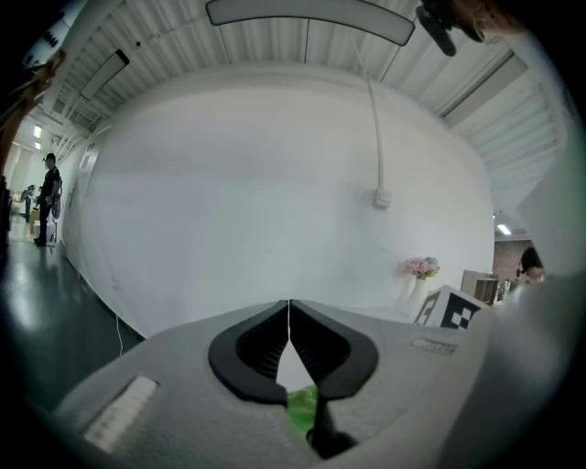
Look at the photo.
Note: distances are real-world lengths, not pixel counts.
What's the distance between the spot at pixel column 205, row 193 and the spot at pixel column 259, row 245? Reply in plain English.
It's about 40.6 cm.
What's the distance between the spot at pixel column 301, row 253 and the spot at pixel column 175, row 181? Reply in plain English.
It's about 83.9 cm.
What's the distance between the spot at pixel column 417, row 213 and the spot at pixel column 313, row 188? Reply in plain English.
It's about 67.4 cm.
